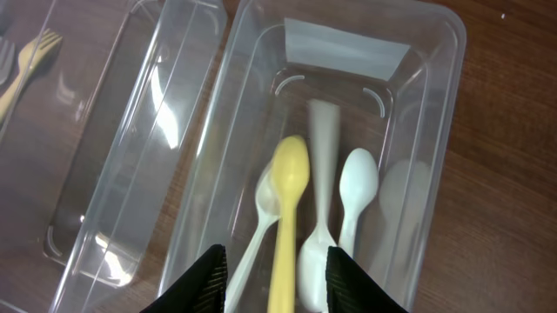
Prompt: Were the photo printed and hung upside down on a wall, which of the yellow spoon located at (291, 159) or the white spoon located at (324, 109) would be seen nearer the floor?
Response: the white spoon

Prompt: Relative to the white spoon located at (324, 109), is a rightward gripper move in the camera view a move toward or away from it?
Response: toward

